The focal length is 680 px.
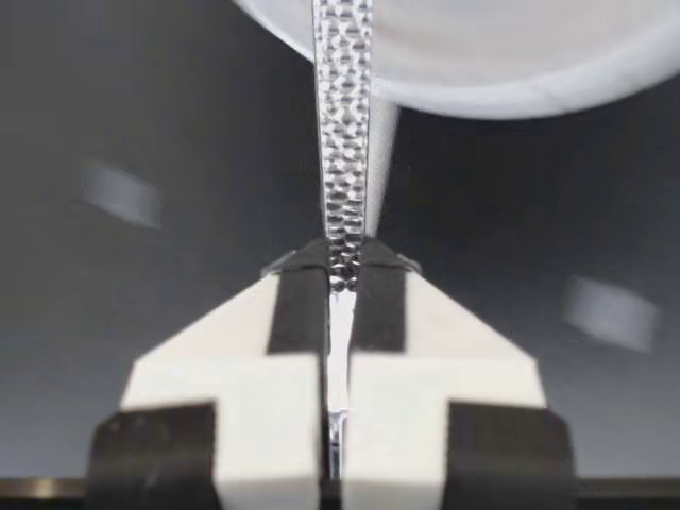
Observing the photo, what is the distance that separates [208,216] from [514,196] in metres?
0.136

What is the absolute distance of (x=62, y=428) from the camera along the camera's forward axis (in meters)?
0.342

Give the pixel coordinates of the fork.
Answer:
(345, 118)

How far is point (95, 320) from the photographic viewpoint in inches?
12.99

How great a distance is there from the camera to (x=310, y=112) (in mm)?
294

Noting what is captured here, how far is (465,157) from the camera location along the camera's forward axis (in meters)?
0.281

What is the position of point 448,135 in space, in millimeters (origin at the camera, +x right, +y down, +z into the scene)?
(47, -54, 282)

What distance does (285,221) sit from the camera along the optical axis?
0.302 meters

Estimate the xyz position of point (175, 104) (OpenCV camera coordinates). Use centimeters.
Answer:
(-7.3, -7.3, 30.7)

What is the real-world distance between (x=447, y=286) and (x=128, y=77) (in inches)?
6.83

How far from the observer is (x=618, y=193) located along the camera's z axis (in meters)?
0.270

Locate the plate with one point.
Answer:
[510,64]

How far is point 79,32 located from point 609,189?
245mm

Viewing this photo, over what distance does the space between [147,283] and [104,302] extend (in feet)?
0.083

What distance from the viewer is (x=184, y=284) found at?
0.317 metres

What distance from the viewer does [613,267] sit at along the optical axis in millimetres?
274
